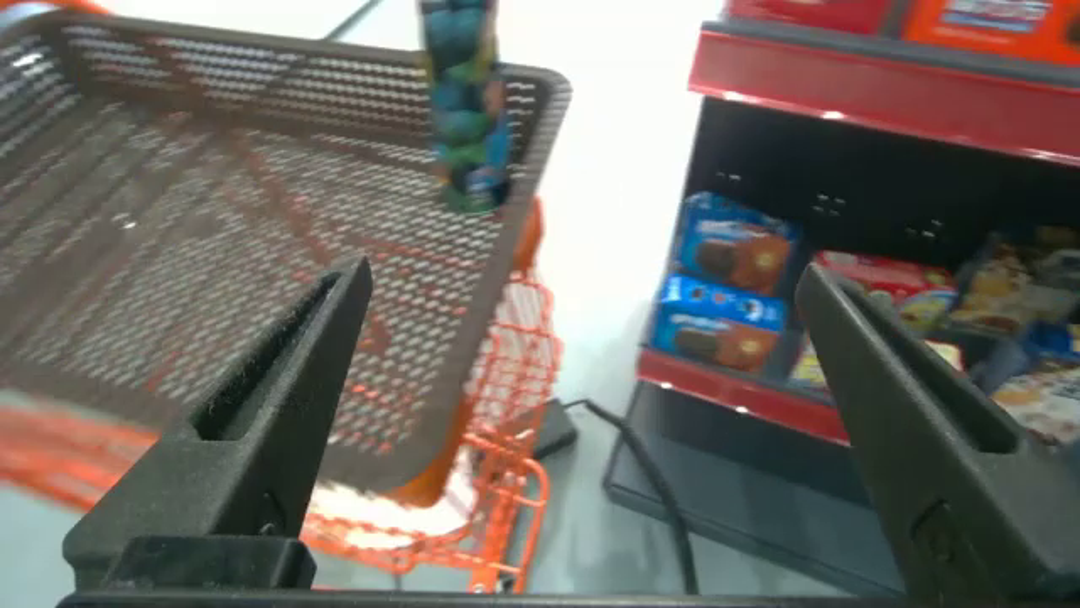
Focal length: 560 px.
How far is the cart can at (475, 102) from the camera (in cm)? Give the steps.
Actual size ≈ 4.9 cm
Edges: (431, 108), (502, 100)
Size in the image = √((502 - 431)² + (108 - 100)²) = 71 px
Depth = focal length · actual size / size in the image = 560 · 4.9 / 71 = 38.6 cm
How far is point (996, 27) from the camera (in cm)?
33.1
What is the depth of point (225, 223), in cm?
44.0
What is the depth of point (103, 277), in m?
0.407
